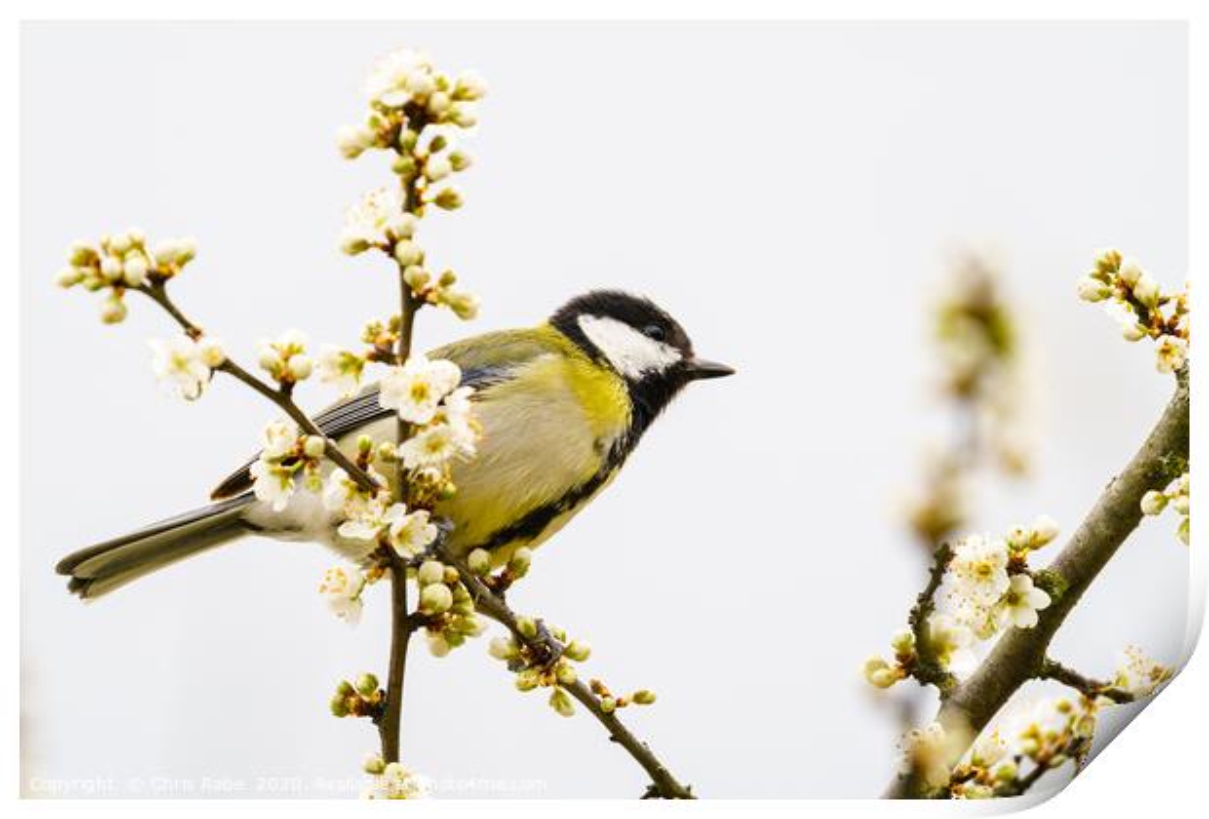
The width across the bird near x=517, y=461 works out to 4 centimeters.
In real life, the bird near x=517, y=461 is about 14 centimeters long.
